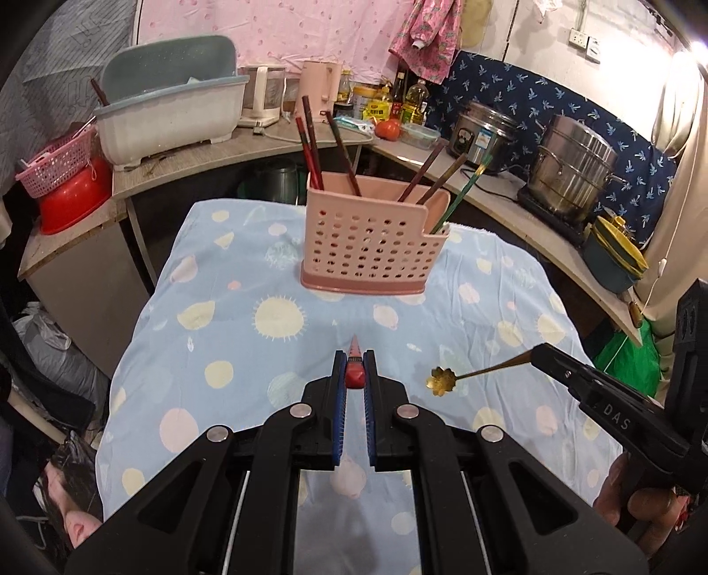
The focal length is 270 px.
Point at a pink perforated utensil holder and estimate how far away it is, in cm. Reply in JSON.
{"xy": [367, 244], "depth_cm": 33.0}
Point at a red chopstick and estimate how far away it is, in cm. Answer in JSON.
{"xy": [305, 148], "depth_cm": 29.4}
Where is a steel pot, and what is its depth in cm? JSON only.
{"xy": [482, 130], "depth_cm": 80.9}
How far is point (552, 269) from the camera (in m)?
0.665
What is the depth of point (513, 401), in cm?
29.6
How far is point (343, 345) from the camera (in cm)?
32.3
